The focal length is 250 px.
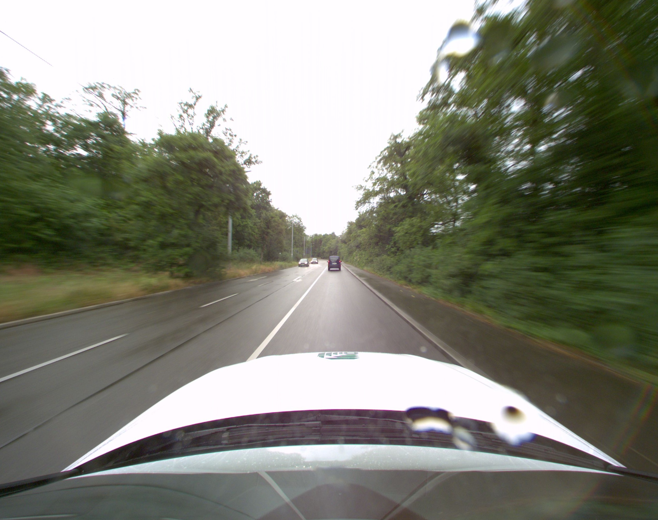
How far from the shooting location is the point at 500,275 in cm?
578

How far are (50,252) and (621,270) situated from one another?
21.6 m

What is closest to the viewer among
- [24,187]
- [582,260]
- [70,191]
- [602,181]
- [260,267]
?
[582,260]

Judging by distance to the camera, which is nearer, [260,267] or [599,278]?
[599,278]

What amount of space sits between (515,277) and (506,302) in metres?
0.85

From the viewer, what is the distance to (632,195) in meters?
4.14

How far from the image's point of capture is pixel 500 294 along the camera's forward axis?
18.4 ft

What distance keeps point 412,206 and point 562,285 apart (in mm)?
15041

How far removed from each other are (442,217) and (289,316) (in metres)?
10.8

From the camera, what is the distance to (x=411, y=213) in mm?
18344

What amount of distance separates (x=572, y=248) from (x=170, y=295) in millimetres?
13158

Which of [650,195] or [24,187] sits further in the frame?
[24,187]

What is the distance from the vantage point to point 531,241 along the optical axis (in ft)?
18.6

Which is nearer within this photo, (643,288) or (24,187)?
(643,288)

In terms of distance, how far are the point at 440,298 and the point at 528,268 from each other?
322 centimetres

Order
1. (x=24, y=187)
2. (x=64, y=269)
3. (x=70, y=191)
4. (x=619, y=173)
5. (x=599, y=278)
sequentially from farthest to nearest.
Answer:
(x=70, y=191) > (x=64, y=269) > (x=24, y=187) > (x=619, y=173) > (x=599, y=278)

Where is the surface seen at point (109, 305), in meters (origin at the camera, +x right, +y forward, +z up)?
(-7.10, 8.26, -1.46)

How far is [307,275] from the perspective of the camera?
22788mm

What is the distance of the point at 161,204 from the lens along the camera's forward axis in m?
12.1

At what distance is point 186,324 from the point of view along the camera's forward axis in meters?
5.93

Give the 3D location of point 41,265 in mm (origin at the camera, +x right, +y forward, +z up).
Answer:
(-14528, 12971, -283)

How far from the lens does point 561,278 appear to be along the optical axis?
4764 mm

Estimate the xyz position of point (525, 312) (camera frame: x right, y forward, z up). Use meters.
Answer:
(4.13, 5.16, -1.08)
